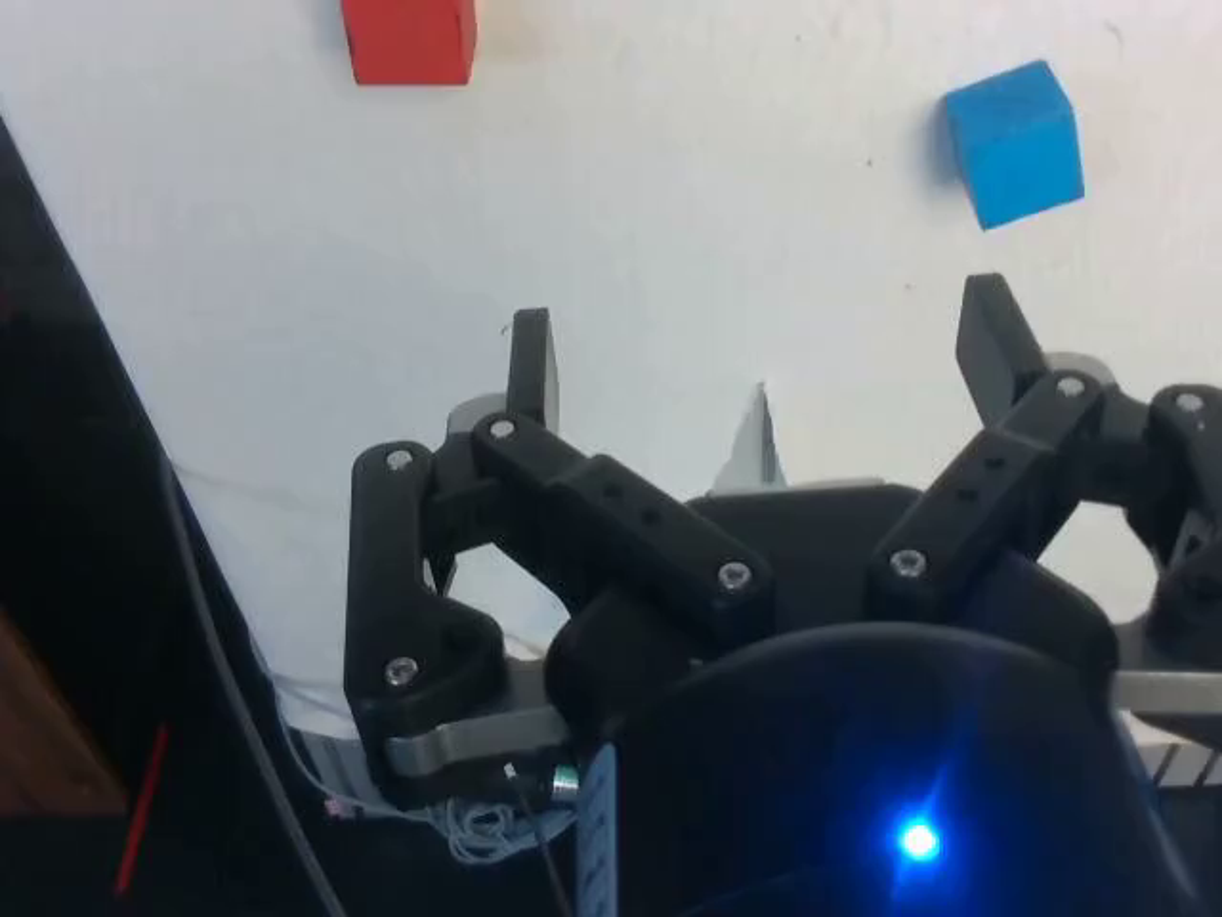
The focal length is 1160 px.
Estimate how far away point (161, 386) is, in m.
0.698
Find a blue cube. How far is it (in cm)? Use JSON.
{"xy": [1016, 140], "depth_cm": 52.9}
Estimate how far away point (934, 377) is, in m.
0.694
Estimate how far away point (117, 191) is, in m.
0.602
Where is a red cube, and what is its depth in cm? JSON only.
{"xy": [409, 39], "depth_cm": 49.3}
